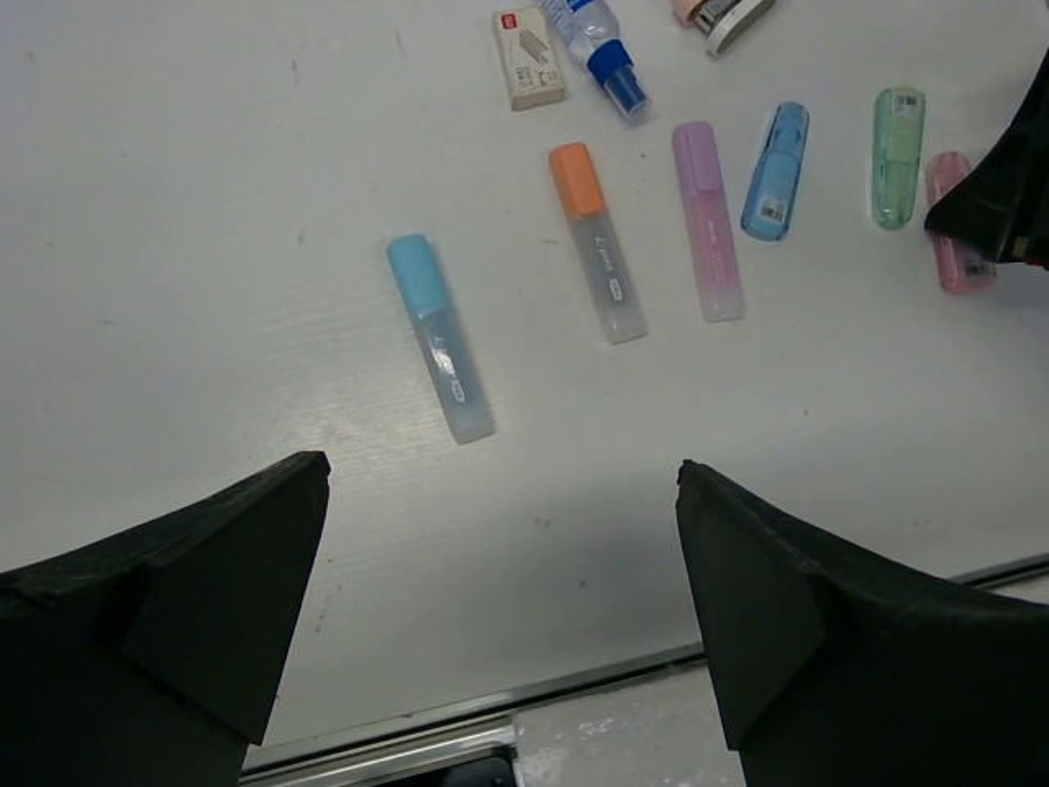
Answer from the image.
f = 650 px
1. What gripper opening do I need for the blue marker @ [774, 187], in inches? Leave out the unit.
0.9
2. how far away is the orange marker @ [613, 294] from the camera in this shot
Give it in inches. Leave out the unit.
14.2
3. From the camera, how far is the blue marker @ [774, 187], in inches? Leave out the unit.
14.5
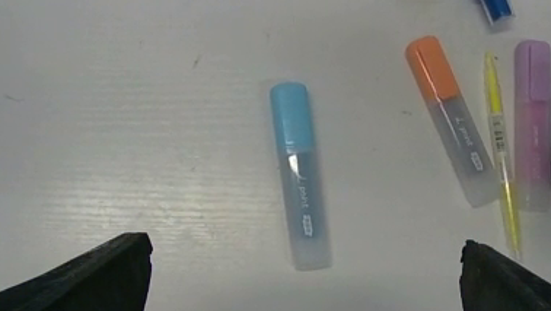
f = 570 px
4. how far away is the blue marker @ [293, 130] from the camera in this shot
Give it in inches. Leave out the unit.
14.1
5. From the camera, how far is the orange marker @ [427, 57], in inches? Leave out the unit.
14.9
